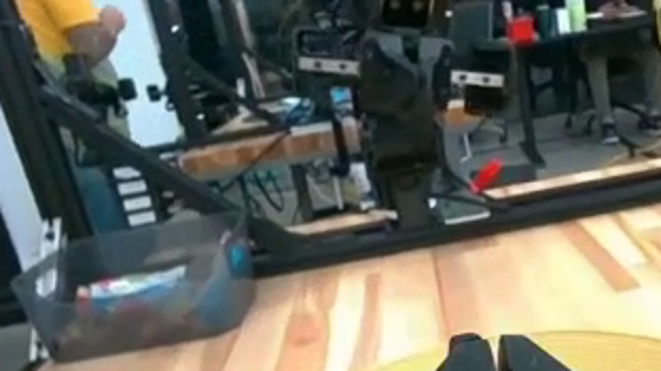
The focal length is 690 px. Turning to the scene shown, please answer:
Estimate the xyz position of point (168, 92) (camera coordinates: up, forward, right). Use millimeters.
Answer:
(251, 2027, -434)

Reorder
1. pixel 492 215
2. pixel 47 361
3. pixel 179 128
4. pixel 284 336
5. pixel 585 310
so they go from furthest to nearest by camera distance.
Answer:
1. pixel 179 128
2. pixel 492 215
3. pixel 47 361
4. pixel 284 336
5. pixel 585 310

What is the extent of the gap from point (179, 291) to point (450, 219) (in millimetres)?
295

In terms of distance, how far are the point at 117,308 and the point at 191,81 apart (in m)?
1.43

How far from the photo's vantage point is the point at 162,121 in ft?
6.78

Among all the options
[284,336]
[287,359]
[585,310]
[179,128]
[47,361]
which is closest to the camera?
[585,310]

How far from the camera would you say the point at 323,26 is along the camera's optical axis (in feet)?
1.98

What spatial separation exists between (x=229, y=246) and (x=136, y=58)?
1.61m

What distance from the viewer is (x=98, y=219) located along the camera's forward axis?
0.81 meters

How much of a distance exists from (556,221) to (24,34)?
22.45 inches

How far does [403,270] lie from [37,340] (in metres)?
0.36

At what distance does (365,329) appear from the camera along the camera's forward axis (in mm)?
581

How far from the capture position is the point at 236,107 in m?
2.08

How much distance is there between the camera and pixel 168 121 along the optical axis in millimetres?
2104

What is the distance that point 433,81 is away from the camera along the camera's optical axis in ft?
1.84

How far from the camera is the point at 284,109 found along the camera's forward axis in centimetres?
201.2

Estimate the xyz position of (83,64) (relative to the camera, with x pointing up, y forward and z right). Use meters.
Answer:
(0.315, 2.000, -0.644)

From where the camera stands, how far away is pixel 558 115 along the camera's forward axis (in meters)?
4.83

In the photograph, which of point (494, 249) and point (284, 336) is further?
point (494, 249)

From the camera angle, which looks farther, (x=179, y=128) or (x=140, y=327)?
(x=179, y=128)

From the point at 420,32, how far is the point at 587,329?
0.913 ft

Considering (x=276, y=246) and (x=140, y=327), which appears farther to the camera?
(x=276, y=246)

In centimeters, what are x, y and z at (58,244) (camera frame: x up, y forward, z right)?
(-6.4, 76.0, -27.6)
